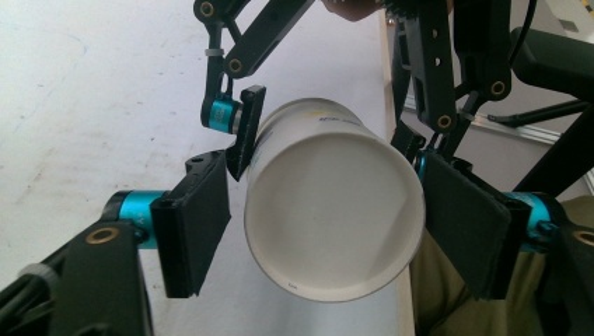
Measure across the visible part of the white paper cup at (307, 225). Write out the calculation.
Physical size ≈ 4.8 cm
Opposite edges: (266, 273), (381, 140)
Size in pixels = sqrt((381 - 266)^2 + (273 - 140)^2) = 176 px
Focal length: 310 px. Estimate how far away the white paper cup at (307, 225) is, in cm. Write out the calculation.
Distance = focal length * physical size / size in pixels = 310 * 4.8 / 176 = 8.5 cm
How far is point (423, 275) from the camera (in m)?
0.320
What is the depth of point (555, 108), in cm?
101.5
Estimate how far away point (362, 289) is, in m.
0.086
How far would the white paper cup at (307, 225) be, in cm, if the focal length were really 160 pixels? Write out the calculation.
Distance = focal length * physical size / size in pixels = 160 * 4.8 / 176 = 4.4 cm
